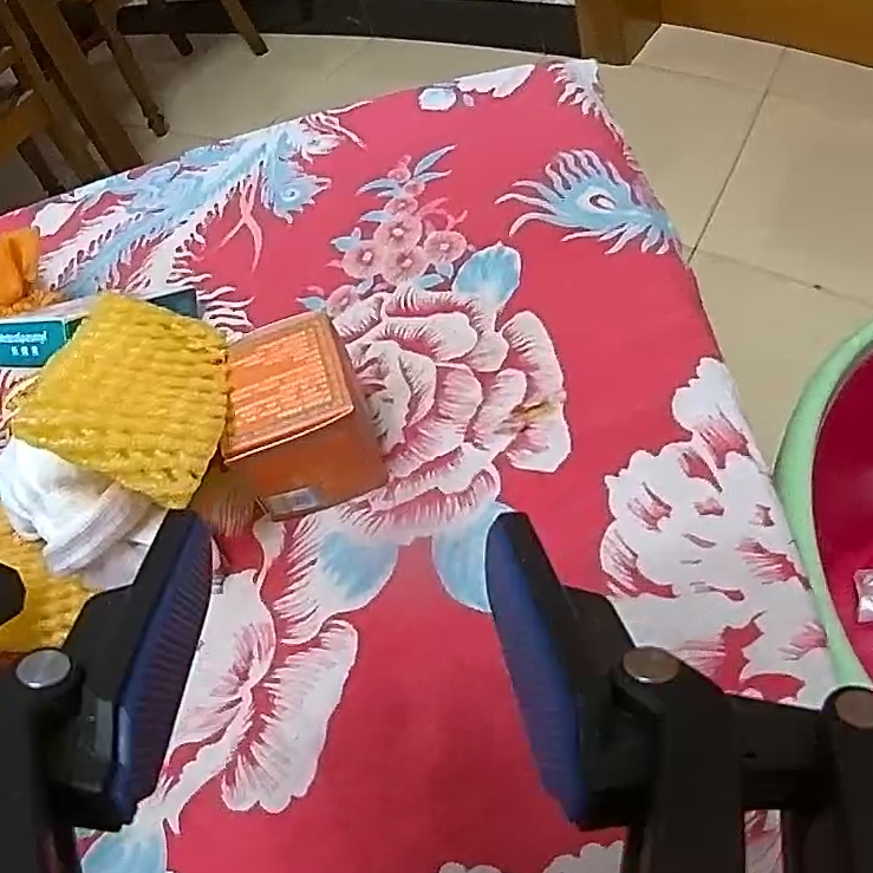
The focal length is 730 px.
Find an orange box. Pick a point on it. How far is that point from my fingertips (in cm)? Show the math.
Where the fingertips would meet: at (360, 543), depth ≈ 12.9 cm
Orange box: at (298, 443), depth ≈ 22.3 cm
Forward = object depth - fingertip depth = 22.3 - 12.9 = 9.4 cm
Right of the fingertips ≈ -1.8 cm
Down from the fingertips ≈ -0.6 cm
Total distance = sqrt(forward^2 + right^2 + down^2) = sqrt(9.4^2 + (-1.8)^2 + (-0.6)^2) = 9.6 cm
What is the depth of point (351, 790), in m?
0.182
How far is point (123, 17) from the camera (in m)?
2.225
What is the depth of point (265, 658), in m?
0.219
